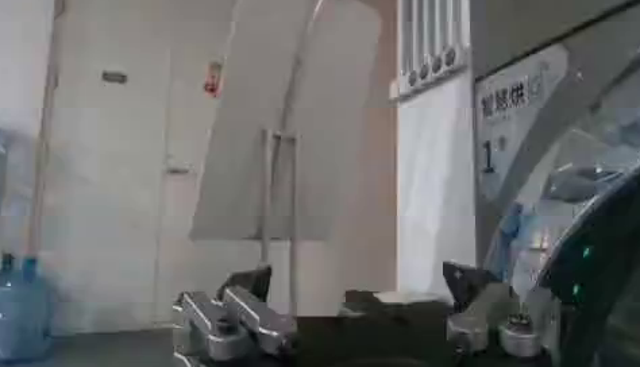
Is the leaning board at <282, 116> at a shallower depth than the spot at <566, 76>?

No

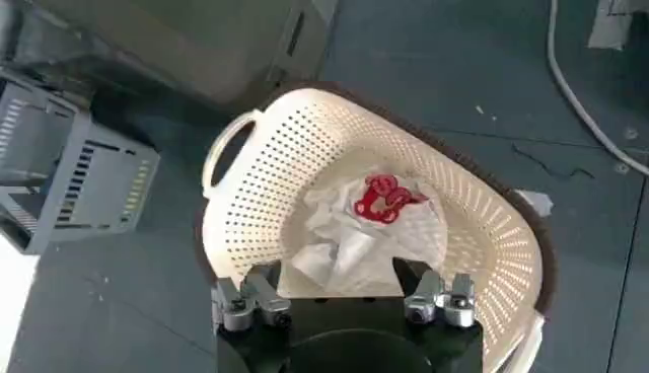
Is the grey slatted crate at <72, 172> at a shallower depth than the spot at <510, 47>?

No

